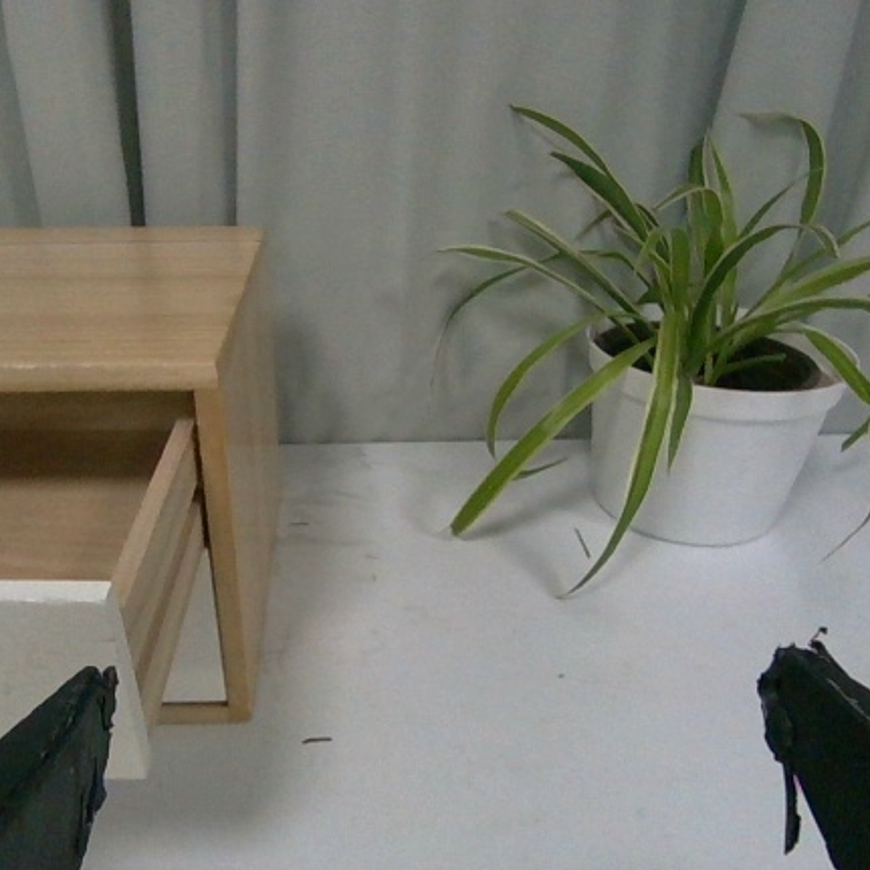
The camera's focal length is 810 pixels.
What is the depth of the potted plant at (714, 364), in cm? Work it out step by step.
Actual size ≈ 27.1 cm
Edges: (708, 542), (722, 157)
Size in the image = √((722 - 708)² + (542 - 157)²) = 385 px
Depth = focal length × actual size / size in the image = 810 × 27.1 / 385 = 57.0 cm
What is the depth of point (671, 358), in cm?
49.0
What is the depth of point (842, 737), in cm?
8.5
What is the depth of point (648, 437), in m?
0.48
